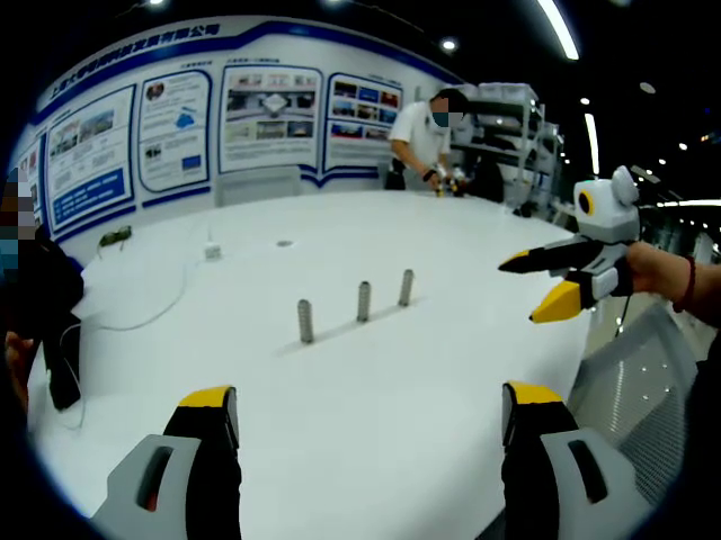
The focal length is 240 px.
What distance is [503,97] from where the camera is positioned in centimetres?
159.5

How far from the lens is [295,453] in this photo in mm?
153

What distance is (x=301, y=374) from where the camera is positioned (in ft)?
0.768

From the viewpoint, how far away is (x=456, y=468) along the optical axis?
0.143 meters

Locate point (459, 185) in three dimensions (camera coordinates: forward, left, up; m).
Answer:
(1.494, -0.652, 0.633)

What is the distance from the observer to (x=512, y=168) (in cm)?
295.5

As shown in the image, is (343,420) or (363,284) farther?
(363,284)

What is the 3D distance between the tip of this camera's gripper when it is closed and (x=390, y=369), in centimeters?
14.2

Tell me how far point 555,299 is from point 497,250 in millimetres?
550

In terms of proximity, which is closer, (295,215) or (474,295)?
(474,295)

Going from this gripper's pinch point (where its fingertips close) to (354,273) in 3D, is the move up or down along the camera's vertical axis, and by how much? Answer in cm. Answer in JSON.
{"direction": "up", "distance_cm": 6.2}

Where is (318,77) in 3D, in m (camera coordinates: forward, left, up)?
(1.675, 0.457, 1.915)

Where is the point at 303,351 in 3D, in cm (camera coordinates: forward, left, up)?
(26.3, 7.2, -8.9)

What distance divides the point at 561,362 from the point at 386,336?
0.872ft

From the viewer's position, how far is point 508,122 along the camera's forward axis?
2650 mm

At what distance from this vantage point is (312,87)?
67.41 inches

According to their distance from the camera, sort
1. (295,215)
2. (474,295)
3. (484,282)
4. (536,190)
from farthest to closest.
1. (536,190)
2. (295,215)
3. (484,282)
4. (474,295)

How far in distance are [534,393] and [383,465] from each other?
14.1cm

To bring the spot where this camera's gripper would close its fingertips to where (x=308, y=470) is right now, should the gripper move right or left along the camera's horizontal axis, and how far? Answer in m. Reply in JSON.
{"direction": "left", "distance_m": 0.050}

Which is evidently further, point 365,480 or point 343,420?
point 343,420

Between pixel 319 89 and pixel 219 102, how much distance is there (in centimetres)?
96.2

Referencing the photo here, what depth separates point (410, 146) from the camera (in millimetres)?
1384

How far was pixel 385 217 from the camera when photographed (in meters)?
0.810

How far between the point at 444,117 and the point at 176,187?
2.163 meters

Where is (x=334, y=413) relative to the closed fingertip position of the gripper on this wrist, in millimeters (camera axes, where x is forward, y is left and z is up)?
(80, 33, -70)

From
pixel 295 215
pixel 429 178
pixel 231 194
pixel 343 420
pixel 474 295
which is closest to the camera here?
pixel 343 420

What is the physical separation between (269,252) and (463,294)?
40.6cm
